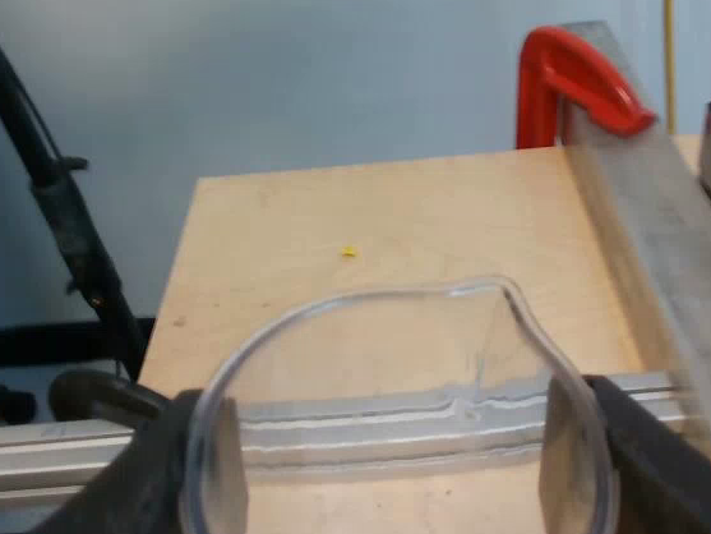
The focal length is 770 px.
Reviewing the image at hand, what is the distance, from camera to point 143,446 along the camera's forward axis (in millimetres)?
100

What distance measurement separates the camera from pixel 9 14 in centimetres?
105.6

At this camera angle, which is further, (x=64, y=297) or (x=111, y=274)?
(x=64, y=297)

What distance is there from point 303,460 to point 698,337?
19.2cm

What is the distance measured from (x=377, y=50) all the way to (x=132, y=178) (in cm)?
44.1

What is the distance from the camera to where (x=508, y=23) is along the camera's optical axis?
3.455 feet

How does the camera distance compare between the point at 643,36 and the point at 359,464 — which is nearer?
the point at 359,464

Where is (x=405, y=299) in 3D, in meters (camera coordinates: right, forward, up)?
(0.030, 0.468, -0.020)

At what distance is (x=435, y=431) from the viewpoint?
1.184 feet

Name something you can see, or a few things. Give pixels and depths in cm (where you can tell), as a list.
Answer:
- aluminium rail (21,449): 38.1 cm
- pale worktop (365,205): 54.9 cm
- red clamp (564,72): 52.2 cm
- grey metal bar (659,230): 41.5 cm
- measuring glass (397,385)

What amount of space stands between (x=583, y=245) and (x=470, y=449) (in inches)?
7.12

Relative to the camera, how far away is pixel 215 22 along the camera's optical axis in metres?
1.062

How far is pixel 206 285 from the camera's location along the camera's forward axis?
0.501 m

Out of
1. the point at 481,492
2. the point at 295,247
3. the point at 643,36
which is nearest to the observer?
the point at 481,492

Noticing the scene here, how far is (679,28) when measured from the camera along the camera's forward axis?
1.023 m

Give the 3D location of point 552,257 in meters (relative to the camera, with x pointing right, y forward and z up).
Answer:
(0.123, 0.482, 0.006)

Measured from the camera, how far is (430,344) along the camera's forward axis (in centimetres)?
43.5

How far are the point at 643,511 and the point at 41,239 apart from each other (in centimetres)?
139.1
